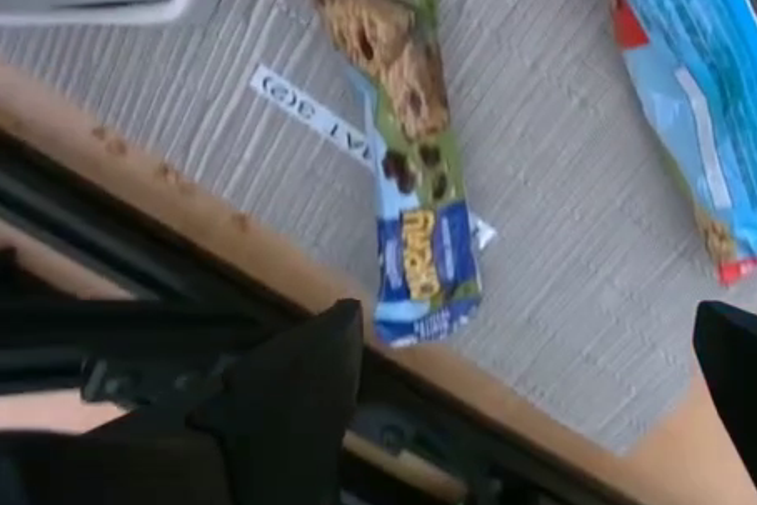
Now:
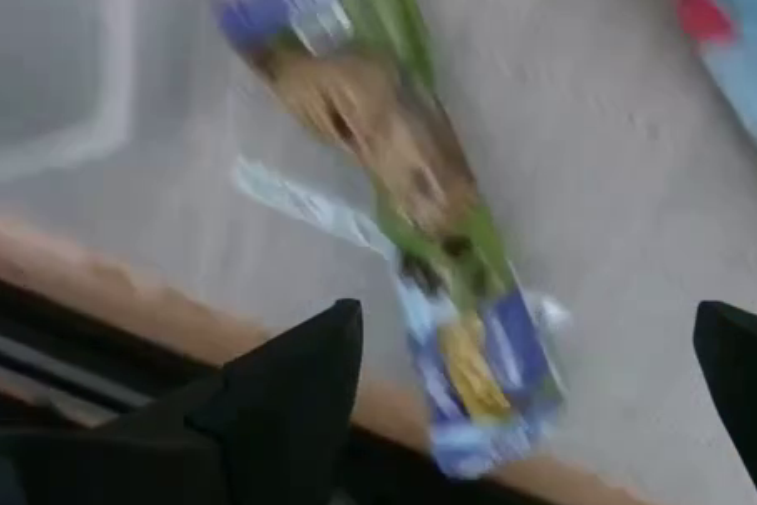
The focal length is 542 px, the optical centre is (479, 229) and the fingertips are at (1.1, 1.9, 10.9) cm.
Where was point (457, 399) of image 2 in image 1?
[404, 278]
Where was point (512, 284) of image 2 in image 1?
[462, 196]
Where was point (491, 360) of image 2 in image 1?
[432, 255]
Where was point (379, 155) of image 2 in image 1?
[389, 73]
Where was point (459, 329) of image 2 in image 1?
[418, 220]
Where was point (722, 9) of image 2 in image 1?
[641, 21]
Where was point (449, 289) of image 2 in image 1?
[417, 185]
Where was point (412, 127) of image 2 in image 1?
[417, 59]
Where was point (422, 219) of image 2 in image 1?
[409, 126]
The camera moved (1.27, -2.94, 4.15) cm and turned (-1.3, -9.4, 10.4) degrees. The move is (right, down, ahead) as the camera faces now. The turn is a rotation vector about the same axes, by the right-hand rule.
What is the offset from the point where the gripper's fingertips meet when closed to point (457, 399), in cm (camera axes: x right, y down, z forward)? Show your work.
Match in image 1: (404, 278)
Lens distortion: small
Without the rotation = (404, 278) rotated by (1.3, 9.4, -10.4) degrees = (502, 270)
Shift in y = 270 − 399 = -129 px
Pixels from centre = 270 − 229 = 41 px
Depth = (focal length × move down − pixels from centre × move ahead) / shift = (542 × (-2.94) − 41 × 4.15) / (-129) = (-1593.48 − 170.15) / (-129) = -1763.63 / (-129) = 13.7 cm
Right of the camera = (x − centre x) × depth / focal length = (457 − 479) × 13.7 / 542 = -0.6 cm
Down from the camera = (y − centre y) × depth / focal length = (399 − 229) × 13.7 / 542 = 4.3 cm
From the fingertips = (right, down, depth) − fingertips = (-0.6, 4.3, 13.7) − (1.1, 1.9, 10.9) = (-1.7, 2.4, 2.8) cm
Between the fingers? no
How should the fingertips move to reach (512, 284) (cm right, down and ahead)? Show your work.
Match in image 1: (462, 196)
Lens distortion: small
Without the rotation = (462, 196) rotated by (1.3, 9.4, -10.4) degrees = (544, 179)
Shift in y = 179 − 284 = -105 px
Pixels from centre = 179 − 229 = -50 px
Depth = (focal length × move down − pixels from centre × move ahead) / shift = (542 × (-2.94) − (-50) × 4.15) / (-105) = (-1593.48 − (-207.5)) / (-105) = -1385.98 / (-105) = 13.2 cm
Right of the camera = (x − centre x) × depth / focal length = (512 − 479) × 13.2 / 542 = 0.8 cm
Down from the camera = (y − centre y) × depth / focal length = (284 − 229) × 13.2 / 542 = 1.3 cm
From the fingertips = (right, down, depth) − fingertips = (0.8, 1.3, 13.2) − (1.1, 1.9, 10.9) = (-0.3, -0.6, 2.3) cm
Between the fingers? no
